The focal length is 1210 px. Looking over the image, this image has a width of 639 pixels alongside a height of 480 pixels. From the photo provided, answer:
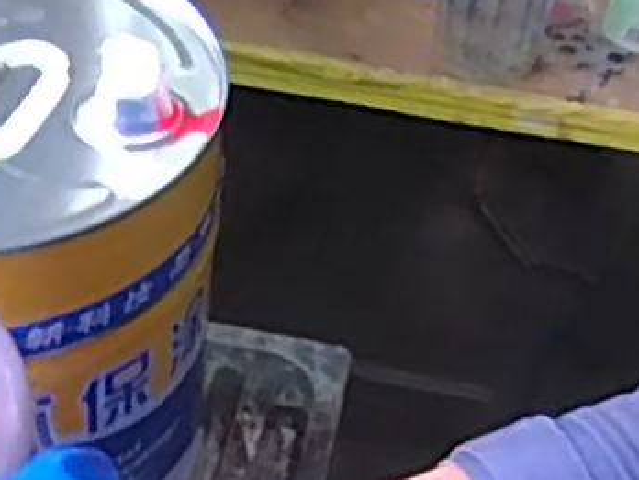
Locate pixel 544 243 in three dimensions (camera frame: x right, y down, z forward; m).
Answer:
(0.390, 0.006, 2.112)

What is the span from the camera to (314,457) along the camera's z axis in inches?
32.68

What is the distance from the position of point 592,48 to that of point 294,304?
115.5 centimetres

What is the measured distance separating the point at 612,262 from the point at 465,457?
5.625 feet

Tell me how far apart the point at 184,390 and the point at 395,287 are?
147.7cm

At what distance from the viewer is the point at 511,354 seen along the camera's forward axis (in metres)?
2.129

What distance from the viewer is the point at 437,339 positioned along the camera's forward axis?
213.6 centimetres

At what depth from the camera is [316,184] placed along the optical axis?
6.831 ft

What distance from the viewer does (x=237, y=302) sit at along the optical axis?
2085 millimetres

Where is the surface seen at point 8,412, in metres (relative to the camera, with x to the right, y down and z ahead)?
(-0.061, 0.034, 0.237)

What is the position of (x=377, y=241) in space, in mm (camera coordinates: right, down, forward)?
(100, 3, 2099)

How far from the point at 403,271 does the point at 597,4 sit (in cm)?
106.6

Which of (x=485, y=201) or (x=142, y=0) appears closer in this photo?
(x=142, y=0)

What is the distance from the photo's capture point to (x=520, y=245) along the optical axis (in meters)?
2.111

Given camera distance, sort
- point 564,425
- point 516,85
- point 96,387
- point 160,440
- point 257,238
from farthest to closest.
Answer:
point 257,238
point 516,85
point 160,440
point 96,387
point 564,425

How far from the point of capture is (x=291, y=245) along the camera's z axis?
2101 mm

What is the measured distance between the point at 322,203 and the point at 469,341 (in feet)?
1.161

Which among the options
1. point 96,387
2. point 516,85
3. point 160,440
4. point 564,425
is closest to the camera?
point 564,425

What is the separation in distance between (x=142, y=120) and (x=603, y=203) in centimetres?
163.5

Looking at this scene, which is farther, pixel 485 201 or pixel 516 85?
pixel 485 201

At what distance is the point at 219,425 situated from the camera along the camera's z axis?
84.4 cm

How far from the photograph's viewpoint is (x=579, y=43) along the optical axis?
101.7 centimetres

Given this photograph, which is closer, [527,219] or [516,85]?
[516,85]
